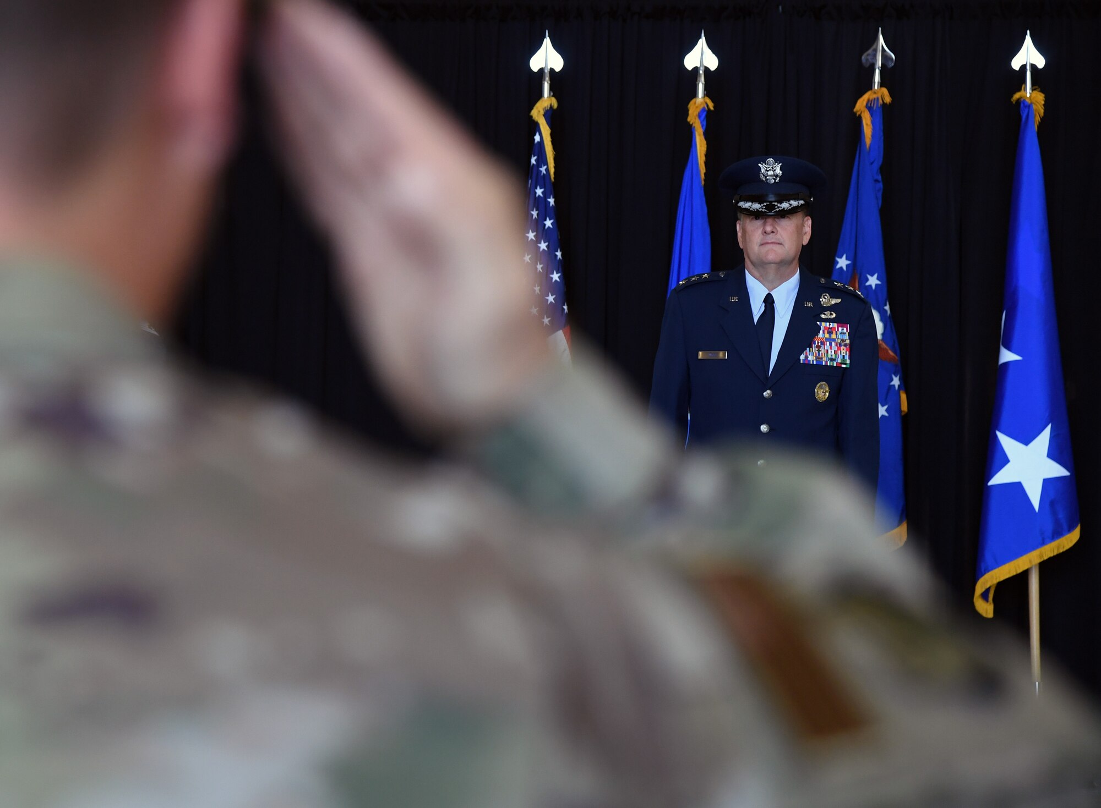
the military officer in dress blue uniform at (x=772, y=335) width estimate ... 0.49 meters
the wooden flag staff at (x=1026, y=64) distance from lens ... 4.20 meters
the wooden flag staff at (x=1026, y=64) distance from the american flag at (x=546, y=245) ... 1.32 meters
point-to-point distance the general officer flag with white star at (x=1027, y=395)–the military officer in dress blue uniform at (x=772, y=335) ... 0.81 meters
the military officer in dress blue uniform at (x=772, y=335) camera depth ... 3.73 meters
